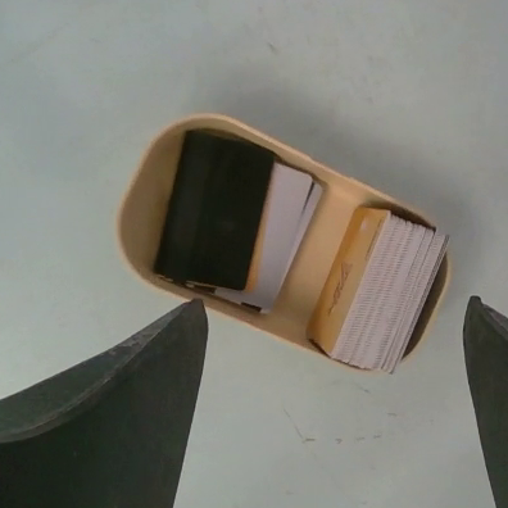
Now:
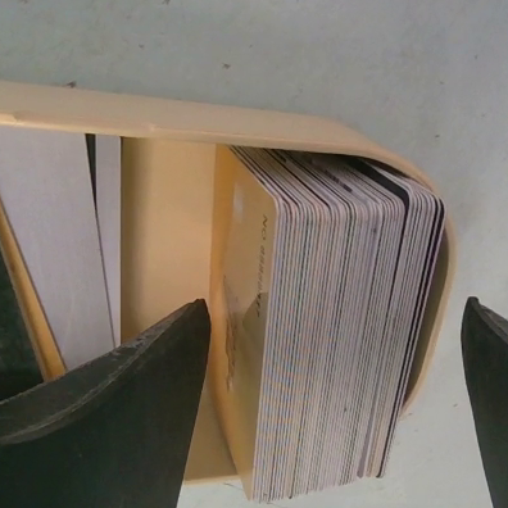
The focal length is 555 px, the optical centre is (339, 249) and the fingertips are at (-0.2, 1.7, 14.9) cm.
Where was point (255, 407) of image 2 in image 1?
[343, 321]
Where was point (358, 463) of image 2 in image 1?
[383, 360]
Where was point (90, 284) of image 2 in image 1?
[283, 253]
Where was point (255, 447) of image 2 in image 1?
[340, 332]
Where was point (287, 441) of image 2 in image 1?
[353, 340]
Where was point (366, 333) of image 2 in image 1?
[401, 298]
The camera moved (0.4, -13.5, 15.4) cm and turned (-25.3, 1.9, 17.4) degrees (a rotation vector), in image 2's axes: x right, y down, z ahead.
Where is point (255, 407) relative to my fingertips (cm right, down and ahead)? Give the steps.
In image 1: (343, 321)
Lens distortion: small
Corrected for the turn = (343, 321) rotated by (25.3, -1.9, -17.4) degrees = (308, 72)
Parallax in y = 72 - 407 = -335 px
Pixels from centre = 72 - 249 = -177 px
Depth = (focal length * move down - pixels from centre * move ahead) / parallax = (555 * (-13.5) - (-177) * 15.4) / (-335) = (-7492.5 - (-2725.8)) / (-335) = -4766.7 / (-335) = 14.2 cm
Right of the camera = (x - centre x) * depth / focal length = (255 - 339) * 14.2 / 555 = -2.1 cm
Down from the camera = (y - centre y) * depth / focal length = (407 - 249) * 14.2 / 555 = 4.0 cm
From the fingertips = (right, down, depth) - fingertips = (-2.1, 4.0, 14.2) - (-0.2, 1.7, 14.9) = (-1.9, 2.3, -0.7) cm
If I closed now, would that point be between the fingertips? yes
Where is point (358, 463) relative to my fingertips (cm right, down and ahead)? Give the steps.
In image 1: (383, 360)
Lens distortion: small
Corrected for the turn = (383, 360) rotated by (25.3, -1.9, -17.4) degrees = (359, 99)
Parallax in y = 99 - 463 = -364 px
Pixels from centre = 99 - 249 = -150 px
Depth = (focal length * move down - pixels from centre * move ahead) / parallax = (555 * (-13.5) - (-150) * 15.4) / (-364) = (-7492.5 - (-2310)) / (-364) = -5182.5 / (-364) = 14.2 cm
Right of the camera = (x - centre x) * depth / focal length = (358 - 339) * 14.2 / 555 = 0.5 cm
Down from the camera = (y - centre y) * depth / focal length = (463 - 249) * 14.2 / 555 = 5.5 cm
From the fingertips = (right, down, depth) - fingertips = (0.5, 5.5, 14.2) - (-0.2, 1.7, 14.9) = (0.7, 3.8, -0.7) cm
If I closed now, would that point be between the fingertips? no
